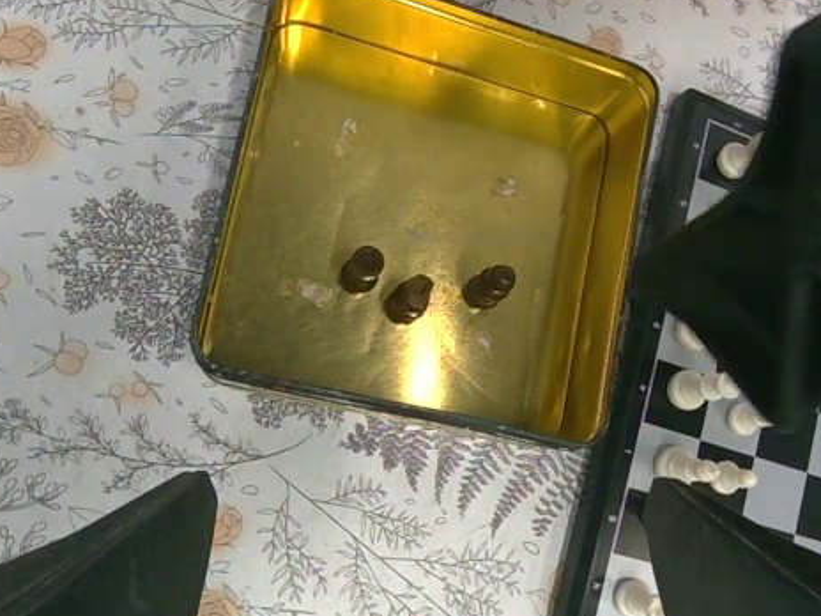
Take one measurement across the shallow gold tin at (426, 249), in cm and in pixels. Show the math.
Physical size ≈ 17.5 cm
Edge pixels: (394, 410), (474, 11)
Size in pixels = √((474 - 394)² + (410 - 11)²) = 407 px
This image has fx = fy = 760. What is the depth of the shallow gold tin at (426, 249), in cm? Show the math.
Depth = focal length × physical size / size in pixels = 760 × 17.5 / 407 = 32.7 cm
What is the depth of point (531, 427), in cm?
35.8
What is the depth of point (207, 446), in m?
0.326
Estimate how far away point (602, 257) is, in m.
0.352
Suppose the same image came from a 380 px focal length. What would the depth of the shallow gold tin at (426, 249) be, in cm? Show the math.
Depth = focal length × physical size / size in pixels = 380 × 17.5 / 407 = 16.3 cm
